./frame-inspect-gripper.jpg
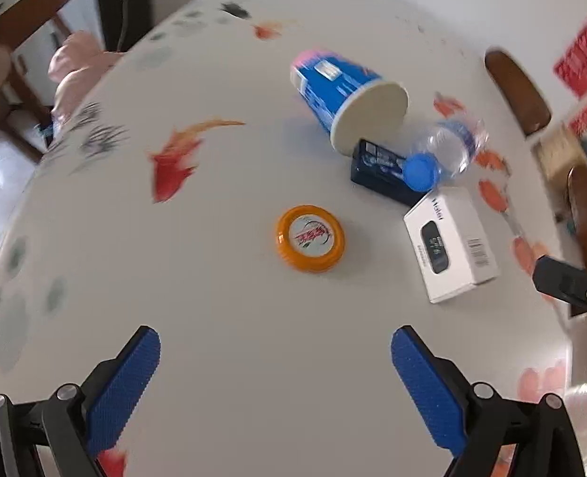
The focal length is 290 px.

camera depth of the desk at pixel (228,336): 19.2 cm
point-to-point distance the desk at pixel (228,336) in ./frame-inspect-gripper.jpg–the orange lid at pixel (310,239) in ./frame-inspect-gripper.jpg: 9.9 cm
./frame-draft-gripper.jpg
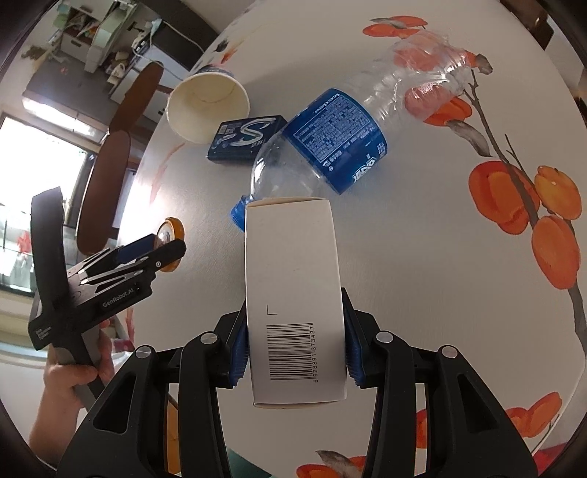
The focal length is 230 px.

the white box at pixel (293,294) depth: 9.3 cm
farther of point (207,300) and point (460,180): Point (207,300)
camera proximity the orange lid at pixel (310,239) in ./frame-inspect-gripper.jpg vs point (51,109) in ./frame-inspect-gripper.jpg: The orange lid at pixel (310,239) in ./frame-inspect-gripper.jpg
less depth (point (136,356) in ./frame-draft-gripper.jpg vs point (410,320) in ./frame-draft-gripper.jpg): Point (136,356) in ./frame-draft-gripper.jpg
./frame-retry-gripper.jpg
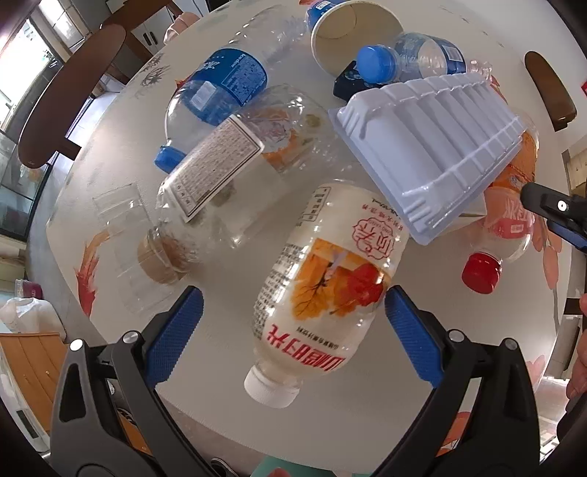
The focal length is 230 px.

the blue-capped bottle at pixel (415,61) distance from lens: 11.3 cm
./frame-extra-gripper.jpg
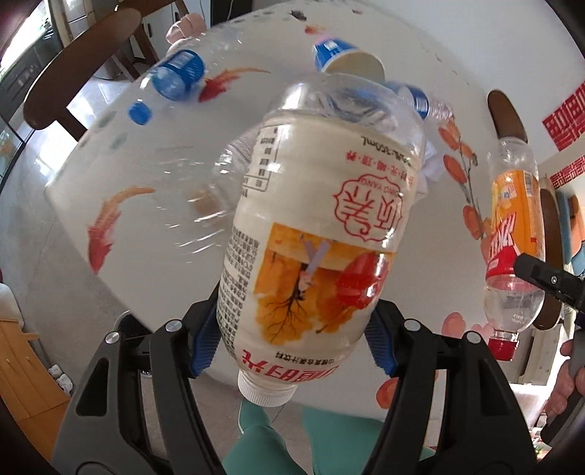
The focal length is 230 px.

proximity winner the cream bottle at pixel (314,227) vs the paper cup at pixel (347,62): The cream bottle
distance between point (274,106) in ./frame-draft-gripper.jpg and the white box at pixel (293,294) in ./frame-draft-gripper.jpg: 23.1 cm
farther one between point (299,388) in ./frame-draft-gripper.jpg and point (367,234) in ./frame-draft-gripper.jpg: Point (367,234) in ./frame-draft-gripper.jpg
